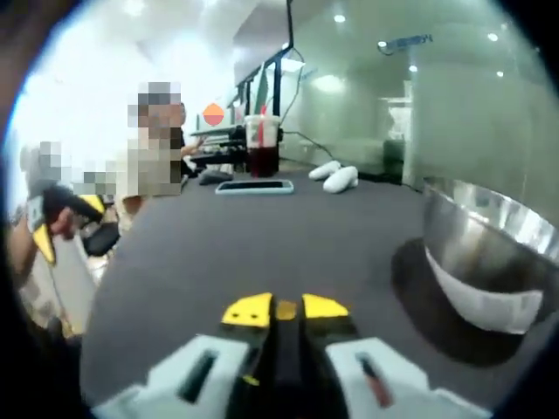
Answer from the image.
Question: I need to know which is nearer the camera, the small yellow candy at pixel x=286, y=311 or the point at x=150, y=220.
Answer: the small yellow candy at pixel x=286, y=311

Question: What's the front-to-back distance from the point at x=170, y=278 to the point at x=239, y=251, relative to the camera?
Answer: About 49 millimeters further away.

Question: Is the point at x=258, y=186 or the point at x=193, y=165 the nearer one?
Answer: the point at x=258, y=186

